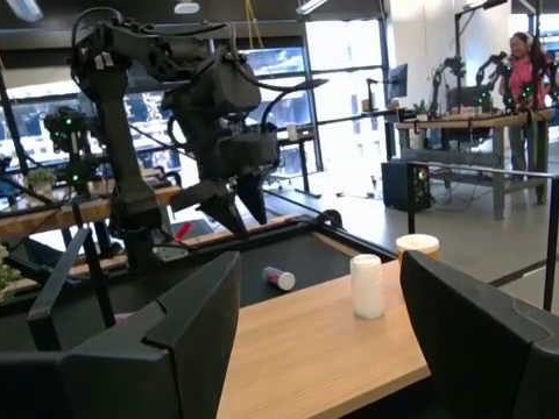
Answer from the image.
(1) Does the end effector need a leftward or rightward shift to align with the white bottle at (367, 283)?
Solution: Right
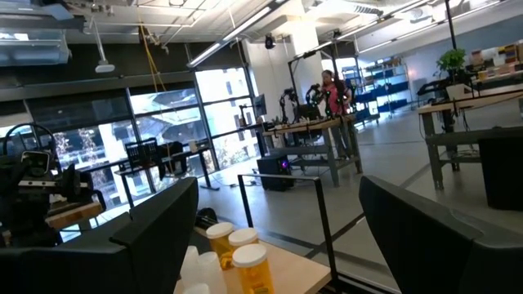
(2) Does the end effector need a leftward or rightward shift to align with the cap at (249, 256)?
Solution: Left
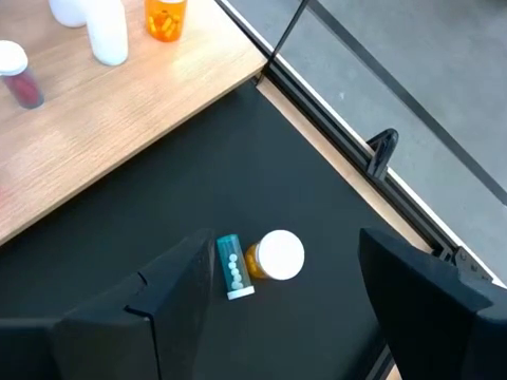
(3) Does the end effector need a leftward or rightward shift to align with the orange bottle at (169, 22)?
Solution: Left
